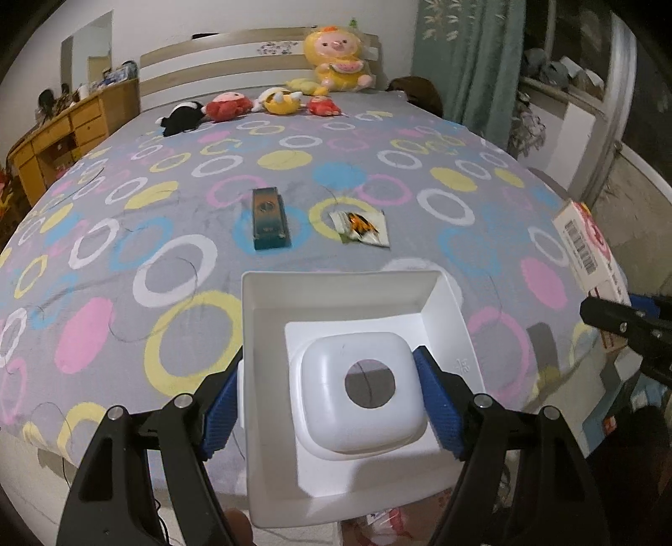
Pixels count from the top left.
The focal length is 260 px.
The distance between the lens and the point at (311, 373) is 0.093 metres.
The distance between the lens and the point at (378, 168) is 0.466 metres.
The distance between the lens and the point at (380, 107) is 0.999 metres.
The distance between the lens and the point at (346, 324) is 0.128 metres.
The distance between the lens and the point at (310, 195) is 0.371 metres.
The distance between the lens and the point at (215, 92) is 1.311 metres.
